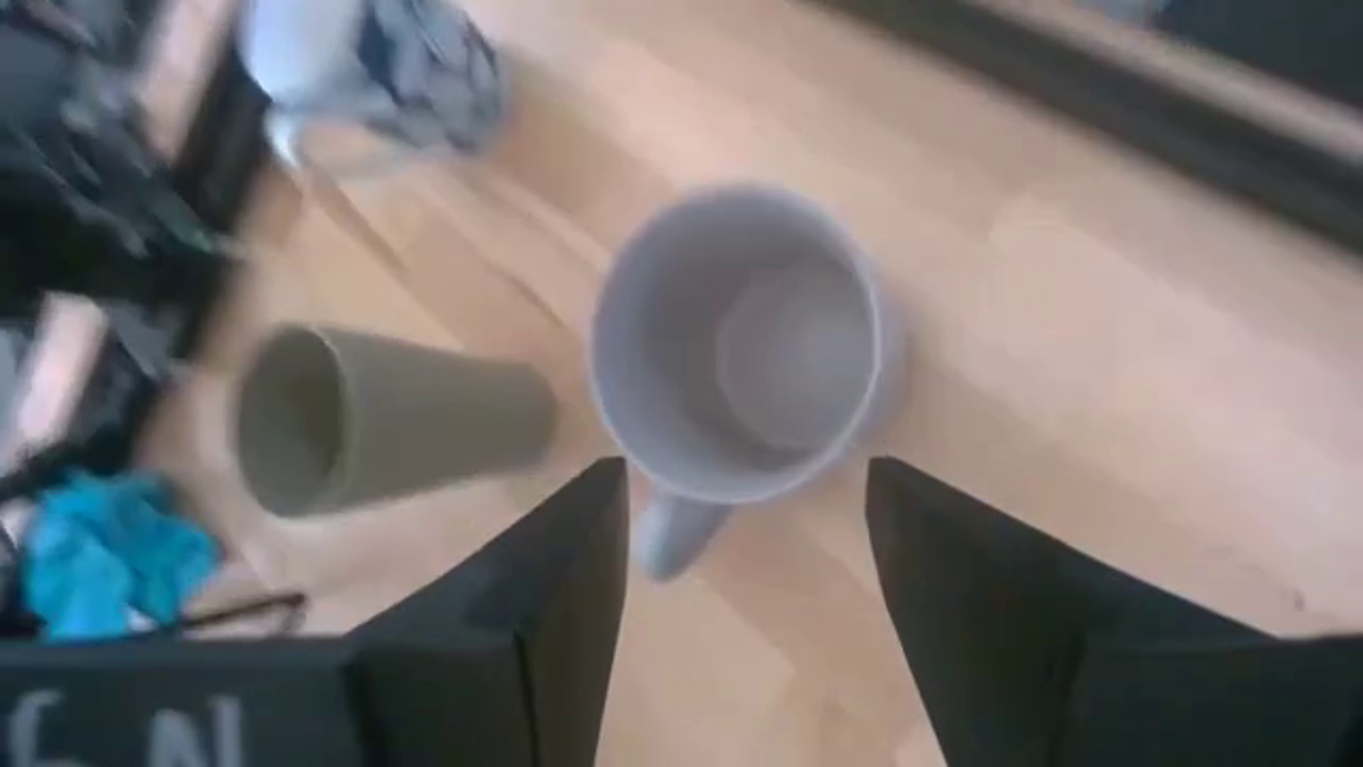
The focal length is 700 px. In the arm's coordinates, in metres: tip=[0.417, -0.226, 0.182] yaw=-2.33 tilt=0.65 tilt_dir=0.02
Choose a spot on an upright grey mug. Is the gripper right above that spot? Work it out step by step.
Upright grey mug: pixel (737, 350)
Spot straight below the gripper: (933, 469)
Error right in the image ≈ -0.084 m
Error up in the image ≈ 0.052 m
Image right, in the arm's axes = (cos(yaw), sin(yaw)) = (cos(-2.33), sin(-2.33)) = (-0.688, -0.725)
Image up, in the arm's axes = (-sin(yaw), cos(yaw)) = (0.725, -0.688)
Move = error right × image right + error up × image up = -0.084 × (-0.688, -0.725) + 0.052 × (0.725, -0.688) = (0.095, 0.025) m
Goal = tip + move = (0.417, -0.226) + (0.095, 0.025) = (0.512, -0.201) m
Length of the move = √(0.095² + 0.025²) = 0.098 m
Lined up (within 0.02 m)? 0.098 ≥ 0.02, so no
